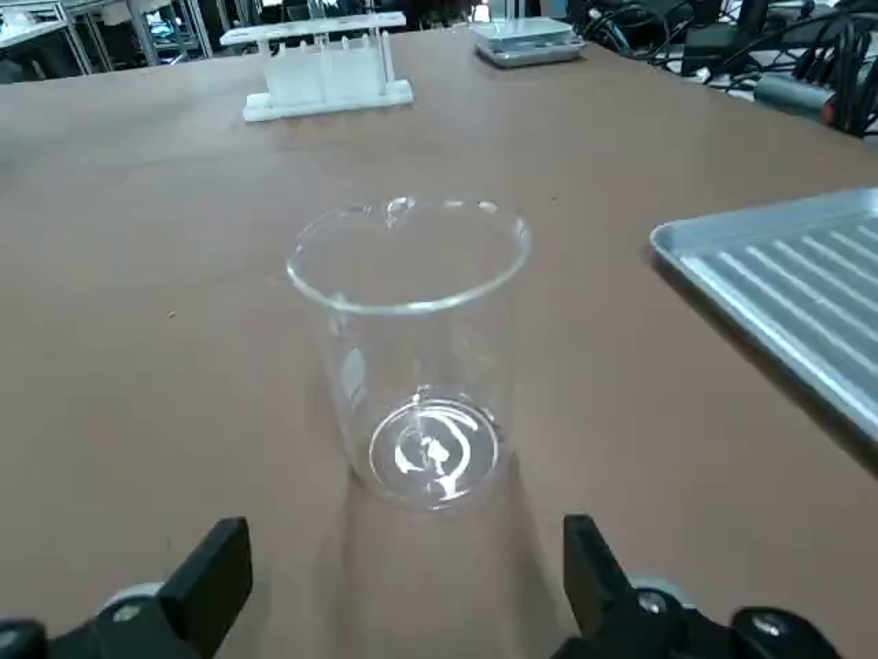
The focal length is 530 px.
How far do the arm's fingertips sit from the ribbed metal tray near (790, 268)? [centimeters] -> 28.6
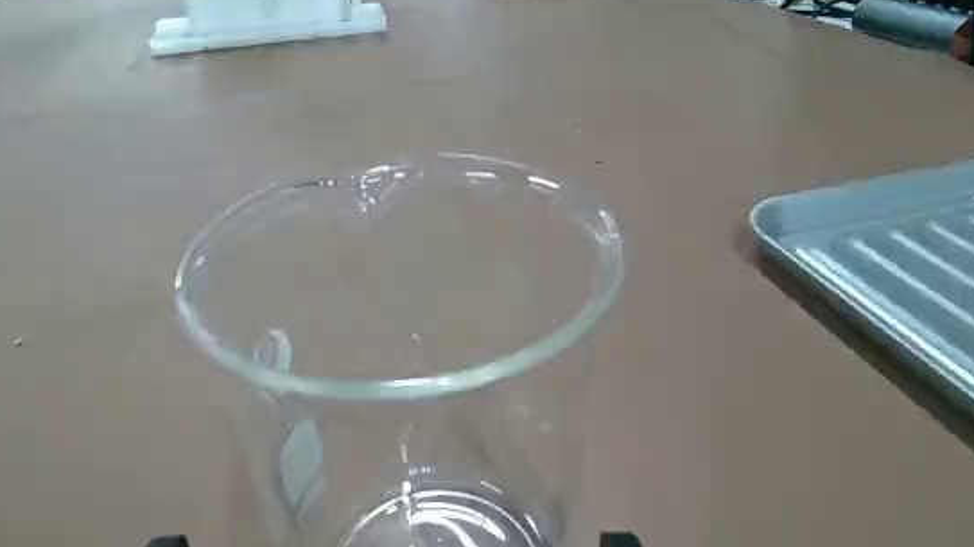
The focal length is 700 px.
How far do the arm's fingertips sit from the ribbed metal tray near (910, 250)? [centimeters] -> 25.3
